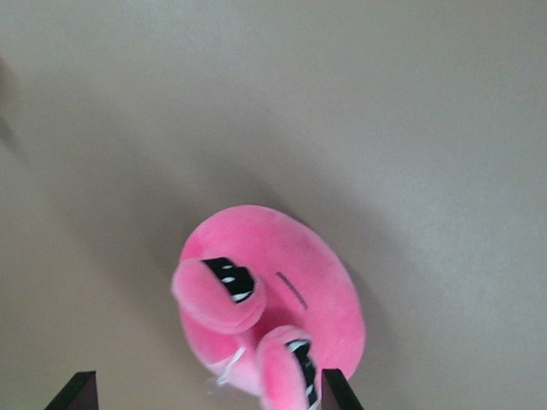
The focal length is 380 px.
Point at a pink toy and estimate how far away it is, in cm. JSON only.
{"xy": [266, 295], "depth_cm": 27.0}
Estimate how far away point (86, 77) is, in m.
0.479
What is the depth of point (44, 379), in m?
0.532
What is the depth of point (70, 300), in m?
0.508
